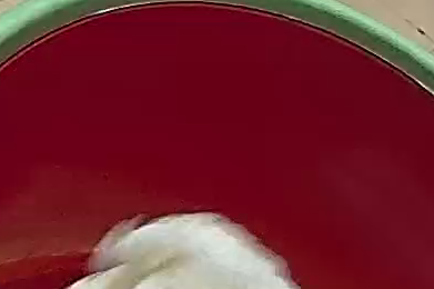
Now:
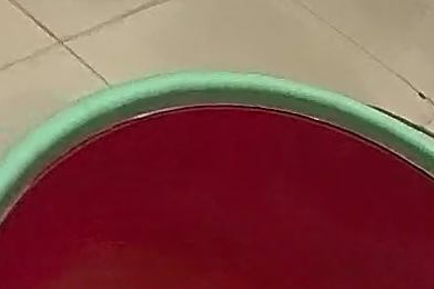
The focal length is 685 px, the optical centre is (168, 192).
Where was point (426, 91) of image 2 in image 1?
[425, 27]
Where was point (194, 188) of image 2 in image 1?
[165, 90]
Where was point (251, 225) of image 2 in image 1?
[227, 131]
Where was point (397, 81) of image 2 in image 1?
[396, 17]
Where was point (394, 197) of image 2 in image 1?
[374, 99]
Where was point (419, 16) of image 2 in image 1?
out of view
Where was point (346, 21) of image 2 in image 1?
out of view
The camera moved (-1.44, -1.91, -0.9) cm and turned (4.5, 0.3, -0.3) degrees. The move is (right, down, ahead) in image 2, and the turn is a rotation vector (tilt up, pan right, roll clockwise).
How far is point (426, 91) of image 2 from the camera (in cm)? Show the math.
Same point in image 1: (425, 27)
Lens distortion: too large to triangulate
Estimated depth ≈ 124.3 cm
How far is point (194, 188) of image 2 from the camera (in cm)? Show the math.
Same point in image 1: (165, 90)
Lens distortion: small
Corrected for the turn = (165, 90) rotated by (-4.5, -0.3, 0.3) degrees = (162, 144)
Shift in y = 144 - 188 = -44 px
Pixels from centre = 144 - 192 = -48 px
Depth = (focal length · move down - pixels from centre · move ahead) / shift = (685 · (-1.91) - (-48) · (-0.9)) / (-44) = (-1308.35 - 43.2) / (-44) = -1351.55 / (-44) = 30.7 cm
